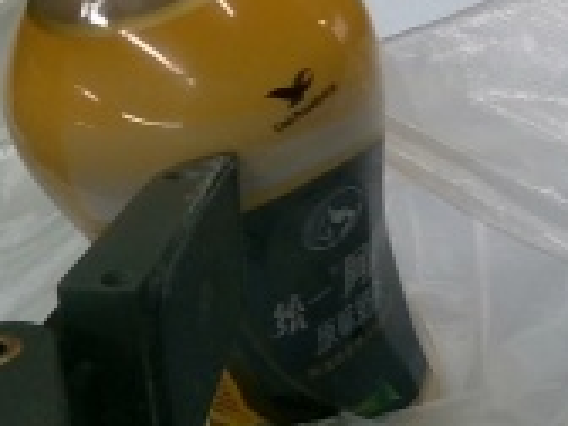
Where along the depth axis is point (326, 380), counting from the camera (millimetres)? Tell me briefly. About 150 mm from the camera.
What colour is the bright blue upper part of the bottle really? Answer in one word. Orange
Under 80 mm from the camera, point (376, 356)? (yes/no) no
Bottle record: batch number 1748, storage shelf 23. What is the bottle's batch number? Batch number 1748
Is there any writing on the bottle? Yes, there is writing on the bottle.
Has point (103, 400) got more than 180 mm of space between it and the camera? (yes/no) no
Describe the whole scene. A glossy bottle with an orange-yellow upper part and a dark lower section with Chinese characters stands at a tilt. A dark gripper part is in front of it at the lower left. Crinkled, translucent plastic surrounds it.
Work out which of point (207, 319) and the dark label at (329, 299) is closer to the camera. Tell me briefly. Point (207, 319), by the look of it.
